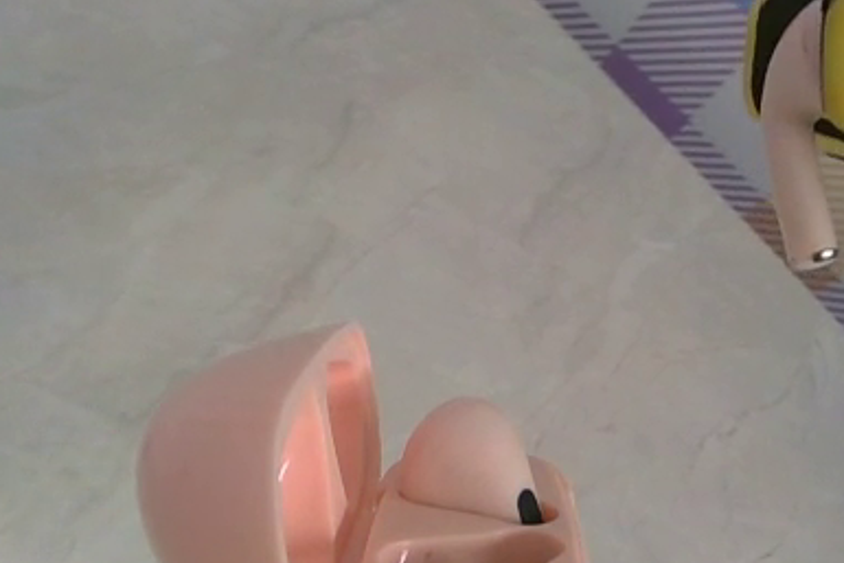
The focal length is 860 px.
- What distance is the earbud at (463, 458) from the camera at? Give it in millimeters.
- 84 mm
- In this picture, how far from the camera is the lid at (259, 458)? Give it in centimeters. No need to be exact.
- 7 cm
